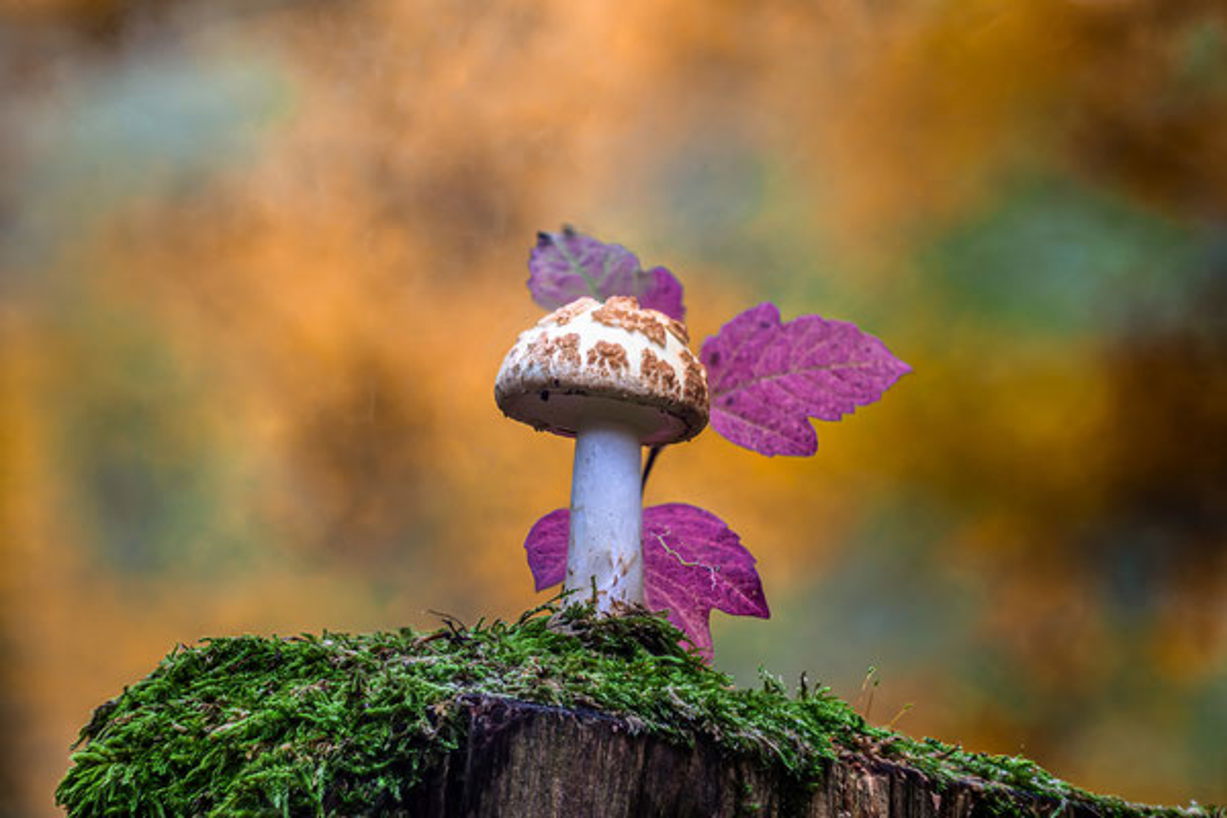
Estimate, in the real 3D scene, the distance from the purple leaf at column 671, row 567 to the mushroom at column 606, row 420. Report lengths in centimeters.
about 4.7 cm

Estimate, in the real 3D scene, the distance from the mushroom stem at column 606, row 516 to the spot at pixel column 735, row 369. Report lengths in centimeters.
about 6.0 cm

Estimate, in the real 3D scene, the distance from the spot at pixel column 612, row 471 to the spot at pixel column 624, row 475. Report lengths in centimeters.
about 0.4 cm

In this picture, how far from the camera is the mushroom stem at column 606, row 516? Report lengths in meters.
about 0.336 m

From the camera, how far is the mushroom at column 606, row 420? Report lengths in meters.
about 0.342 m

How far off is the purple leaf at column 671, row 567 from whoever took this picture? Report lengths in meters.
about 0.352 m

